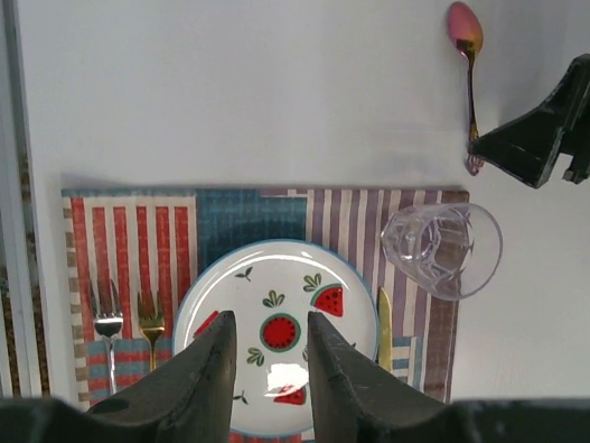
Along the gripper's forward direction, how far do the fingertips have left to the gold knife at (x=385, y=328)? 7in
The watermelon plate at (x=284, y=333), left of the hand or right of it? right
